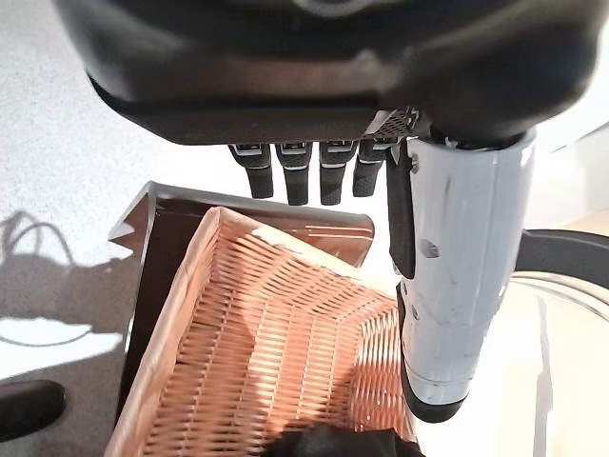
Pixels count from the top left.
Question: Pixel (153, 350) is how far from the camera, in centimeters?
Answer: 15.8

